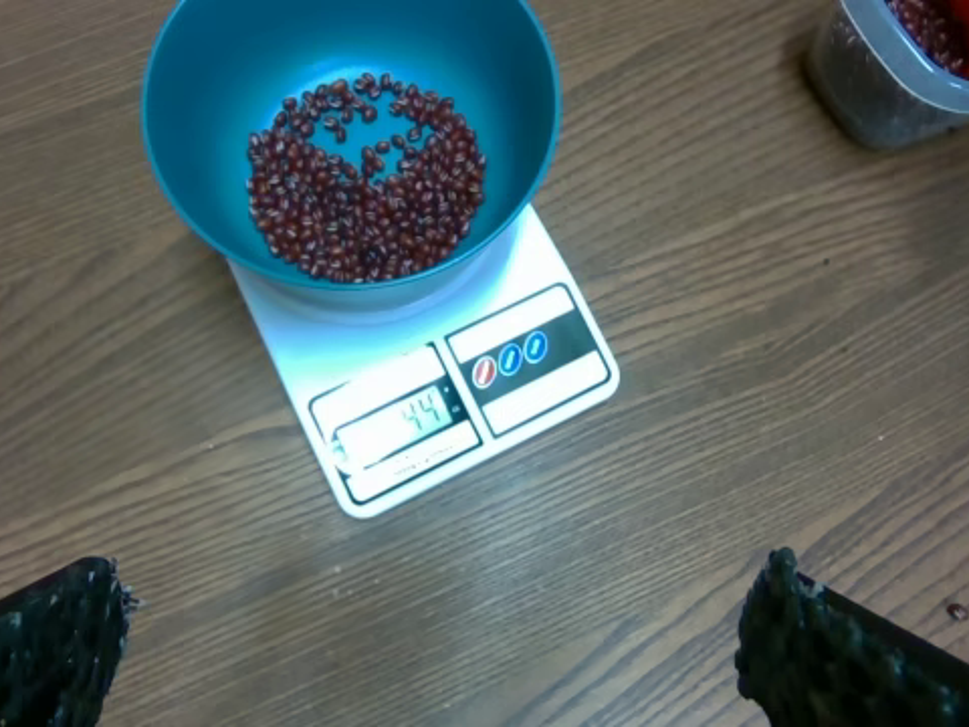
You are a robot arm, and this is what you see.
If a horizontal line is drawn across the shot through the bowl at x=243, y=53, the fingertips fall below it.
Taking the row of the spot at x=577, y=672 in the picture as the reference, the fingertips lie above it.
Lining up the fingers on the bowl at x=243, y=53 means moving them 0.093 metres to the left and 0.069 metres up.
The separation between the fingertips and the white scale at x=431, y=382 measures 0.225 metres.
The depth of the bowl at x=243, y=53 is 0.300 metres.
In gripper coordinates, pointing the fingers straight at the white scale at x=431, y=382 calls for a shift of 0.007 metres to the left and 0.075 metres down.
